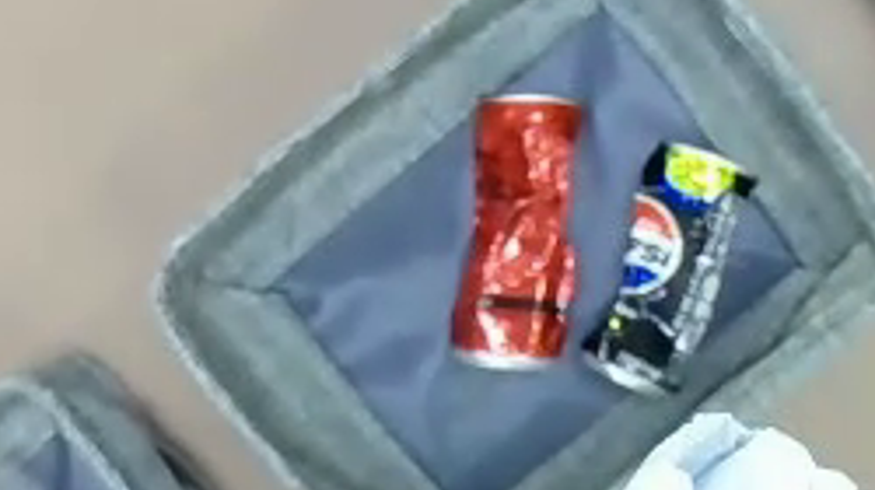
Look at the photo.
- how long is the red can
(in millimeters) Just the number.
= 125
- How wide is the red can, for grasping purposes? (in millimeters) Just the number.
= 44
- Work out how far the red can is from the camera's viewpoint. (in millimeters) Just the number.
= 574
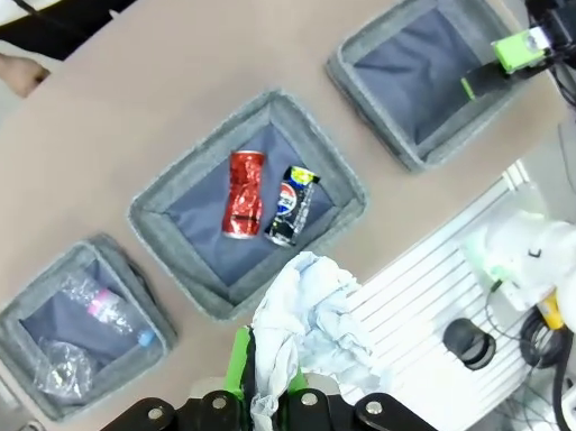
- Work out how far the red can is from the camera's viewpoint. (in millimeters) Just the number.
= 575
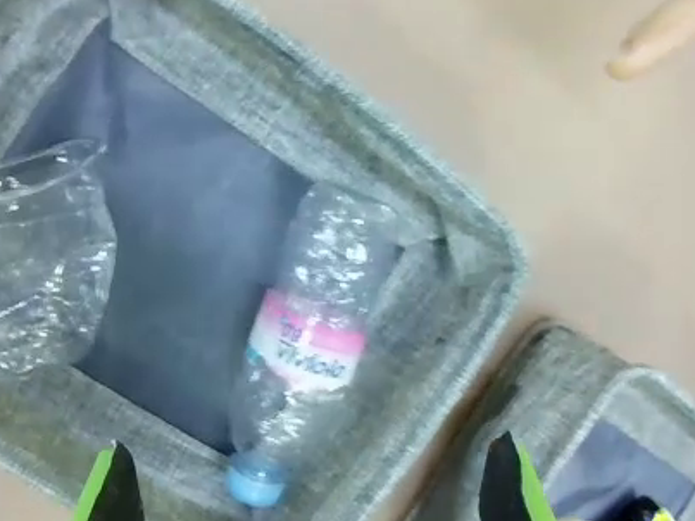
- Work out how far the bottle seen at 307,338 is from the camera's viewpoint. (in millimeters) Just the number.
= 294
